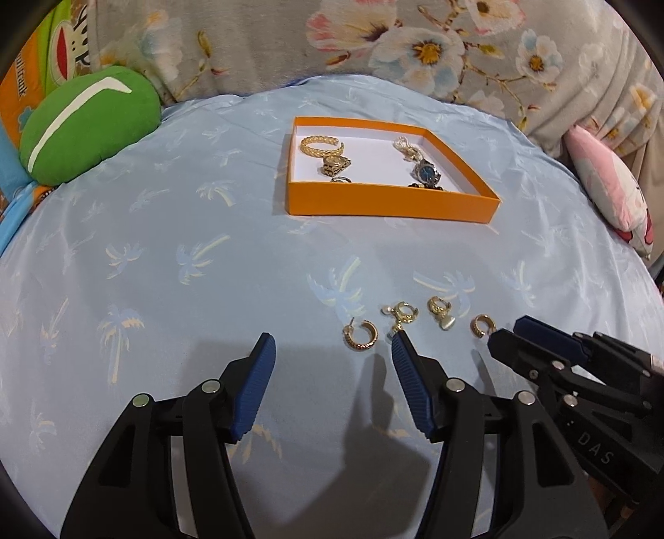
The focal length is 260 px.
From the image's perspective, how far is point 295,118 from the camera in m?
0.309

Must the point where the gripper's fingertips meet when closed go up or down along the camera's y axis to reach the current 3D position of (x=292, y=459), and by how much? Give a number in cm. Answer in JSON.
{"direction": "down", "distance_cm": 5.3}

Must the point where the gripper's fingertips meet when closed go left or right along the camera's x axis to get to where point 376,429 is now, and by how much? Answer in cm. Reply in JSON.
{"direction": "right", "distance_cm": 2.2}

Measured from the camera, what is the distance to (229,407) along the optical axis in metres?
0.068

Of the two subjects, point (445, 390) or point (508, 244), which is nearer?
point (445, 390)

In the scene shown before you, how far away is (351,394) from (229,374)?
0.207 ft

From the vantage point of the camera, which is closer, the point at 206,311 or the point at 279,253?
the point at 206,311

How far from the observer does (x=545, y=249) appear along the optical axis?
215 millimetres

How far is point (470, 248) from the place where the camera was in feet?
0.655

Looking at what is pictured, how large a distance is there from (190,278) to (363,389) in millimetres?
129

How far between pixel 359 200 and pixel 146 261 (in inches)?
7.00

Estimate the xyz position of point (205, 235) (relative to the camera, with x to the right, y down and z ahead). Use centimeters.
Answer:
(-10.0, -2.6, 18.3)

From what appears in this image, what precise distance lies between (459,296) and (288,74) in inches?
21.59

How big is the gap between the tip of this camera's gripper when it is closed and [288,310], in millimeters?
32

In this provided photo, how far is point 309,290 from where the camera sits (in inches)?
6.19

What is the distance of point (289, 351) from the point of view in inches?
5.11

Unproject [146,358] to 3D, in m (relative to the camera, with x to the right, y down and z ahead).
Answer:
(-0.108, 0.052, 0.113)

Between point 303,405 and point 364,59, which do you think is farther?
point 364,59

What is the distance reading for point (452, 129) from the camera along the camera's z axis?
1.319ft

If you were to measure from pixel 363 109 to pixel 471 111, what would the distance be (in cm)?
32.1

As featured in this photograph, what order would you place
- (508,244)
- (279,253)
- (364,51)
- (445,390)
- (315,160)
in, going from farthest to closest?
(364,51), (315,160), (508,244), (279,253), (445,390)

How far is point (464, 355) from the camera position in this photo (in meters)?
0.133

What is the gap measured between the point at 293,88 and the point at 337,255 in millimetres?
456

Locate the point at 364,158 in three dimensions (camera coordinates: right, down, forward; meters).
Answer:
(0.041, -0.140, 0.299)

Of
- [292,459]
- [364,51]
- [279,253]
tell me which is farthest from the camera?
[364,51]

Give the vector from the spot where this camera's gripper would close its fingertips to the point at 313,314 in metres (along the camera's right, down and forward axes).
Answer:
(-0.011, -0.008, 0.016)

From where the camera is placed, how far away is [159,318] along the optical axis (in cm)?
13.1
